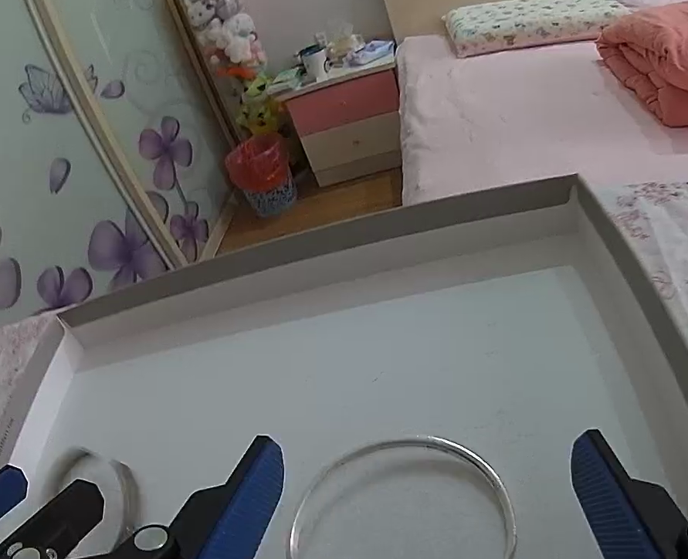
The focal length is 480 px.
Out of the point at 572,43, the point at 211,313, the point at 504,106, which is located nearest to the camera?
the point at 211,313

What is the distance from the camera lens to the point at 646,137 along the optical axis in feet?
2.63

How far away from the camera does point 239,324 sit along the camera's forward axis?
0.813 feet

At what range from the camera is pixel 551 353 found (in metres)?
0.17

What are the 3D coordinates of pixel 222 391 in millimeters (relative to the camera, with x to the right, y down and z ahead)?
(-58, 51, 216)

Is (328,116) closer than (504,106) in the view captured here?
No

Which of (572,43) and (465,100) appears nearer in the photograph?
(465,100)

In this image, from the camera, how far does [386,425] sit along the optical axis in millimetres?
172

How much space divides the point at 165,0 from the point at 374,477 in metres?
2.21

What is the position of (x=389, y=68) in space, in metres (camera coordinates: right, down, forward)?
(0.142, -0.779, 1.634)

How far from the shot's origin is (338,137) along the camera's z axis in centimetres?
184.2

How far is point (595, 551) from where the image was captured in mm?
108

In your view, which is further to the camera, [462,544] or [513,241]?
[513,241]

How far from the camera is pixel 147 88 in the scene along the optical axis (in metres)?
1.61

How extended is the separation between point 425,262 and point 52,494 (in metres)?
0.24

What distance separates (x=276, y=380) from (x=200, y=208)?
1797 millimetres

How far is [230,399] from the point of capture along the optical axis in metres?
0.21

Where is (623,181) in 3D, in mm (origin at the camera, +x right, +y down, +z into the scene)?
(483, -185, 725)

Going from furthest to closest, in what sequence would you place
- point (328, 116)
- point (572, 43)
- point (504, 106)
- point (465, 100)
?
1. point (328, 116)
2. point (572, 43)
3. point (465, 100)
4. point (504, 106)

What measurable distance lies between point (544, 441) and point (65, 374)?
28.3 cm

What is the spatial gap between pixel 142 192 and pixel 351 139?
82.5cm

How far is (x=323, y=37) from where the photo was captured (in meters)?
1.88

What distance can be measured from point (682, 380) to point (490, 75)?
1336mm
